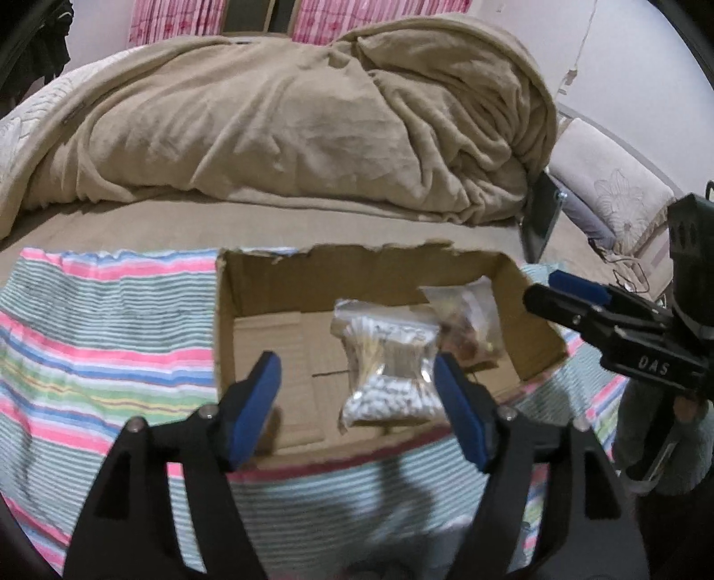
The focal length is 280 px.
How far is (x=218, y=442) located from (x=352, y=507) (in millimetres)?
119

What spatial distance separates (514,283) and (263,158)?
1.080 feet

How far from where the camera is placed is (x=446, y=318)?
0.215 meters

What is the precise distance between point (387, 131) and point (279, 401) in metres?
0.365

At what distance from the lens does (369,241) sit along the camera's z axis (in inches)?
14.31

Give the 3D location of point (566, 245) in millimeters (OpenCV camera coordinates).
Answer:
(642, -132, 640)

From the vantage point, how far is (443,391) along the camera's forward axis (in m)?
0.104

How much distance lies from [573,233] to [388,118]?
0.863m

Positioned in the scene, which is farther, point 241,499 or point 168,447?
point 241,499

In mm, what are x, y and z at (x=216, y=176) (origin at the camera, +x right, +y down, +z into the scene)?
(-185, -150, 309)

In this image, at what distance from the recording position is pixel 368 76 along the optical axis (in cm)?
36.5

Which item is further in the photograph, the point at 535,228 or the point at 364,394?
the point at 535,228

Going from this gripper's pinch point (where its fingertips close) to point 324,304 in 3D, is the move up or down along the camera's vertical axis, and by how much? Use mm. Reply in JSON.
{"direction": "up", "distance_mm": 22}

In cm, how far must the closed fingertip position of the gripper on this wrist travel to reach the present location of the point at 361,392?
4.2

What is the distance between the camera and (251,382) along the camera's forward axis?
0.303 ft

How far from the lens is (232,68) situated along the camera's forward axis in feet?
1.048

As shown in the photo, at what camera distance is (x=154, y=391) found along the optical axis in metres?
0.153

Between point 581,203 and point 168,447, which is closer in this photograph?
point 168,447

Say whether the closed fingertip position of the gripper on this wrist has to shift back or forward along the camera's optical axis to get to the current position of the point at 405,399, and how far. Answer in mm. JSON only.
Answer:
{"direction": "forward", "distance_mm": 28}

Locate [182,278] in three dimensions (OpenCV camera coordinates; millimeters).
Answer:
(-146, -9, 199)

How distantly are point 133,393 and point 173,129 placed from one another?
308 millimetres

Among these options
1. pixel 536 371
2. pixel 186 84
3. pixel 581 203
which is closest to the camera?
pixel 536 371

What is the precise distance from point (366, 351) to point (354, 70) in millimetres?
486

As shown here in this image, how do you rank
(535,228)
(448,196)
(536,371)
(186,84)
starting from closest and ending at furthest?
(536,371)
(186,84)
(448,196)
(535,228)

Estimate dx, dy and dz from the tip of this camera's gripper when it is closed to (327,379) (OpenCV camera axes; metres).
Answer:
(-0.020, 0.030, 0.060)

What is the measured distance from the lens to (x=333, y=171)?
0.353 meters

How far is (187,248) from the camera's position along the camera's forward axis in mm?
272
